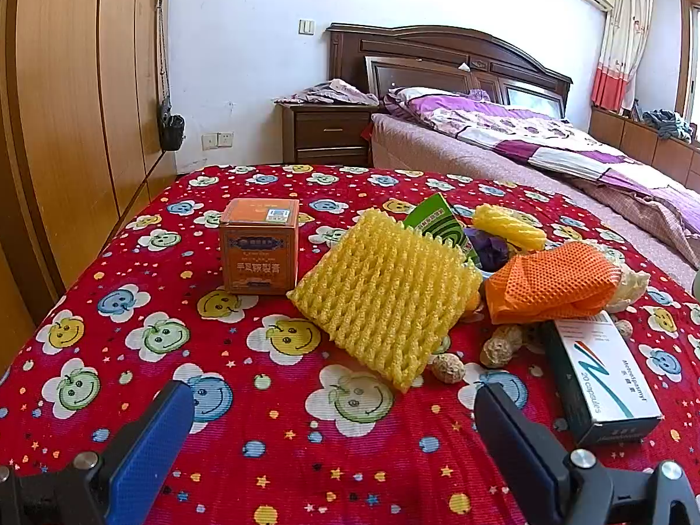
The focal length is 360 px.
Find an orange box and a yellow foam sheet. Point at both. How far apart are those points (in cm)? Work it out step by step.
Orange box: pixel (257, 229), depth: about 19.3 cm
Yellow foam sheet: pixel (386, 294), depth: about 17.9 cm
Offset across the image: about 7.7 cm
Depth offset = 19.3 - 17.9 = 1.4 cm
Total distance = sqrt(offset across the image^2 + depth offset^2) = sqrt(7.7^2 + 1.4^2) = 7.8 cm
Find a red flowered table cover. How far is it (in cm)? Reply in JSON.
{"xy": [325, 507], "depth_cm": 11.3}
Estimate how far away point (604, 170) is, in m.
0.814
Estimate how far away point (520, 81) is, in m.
2.119
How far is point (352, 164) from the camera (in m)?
1.794
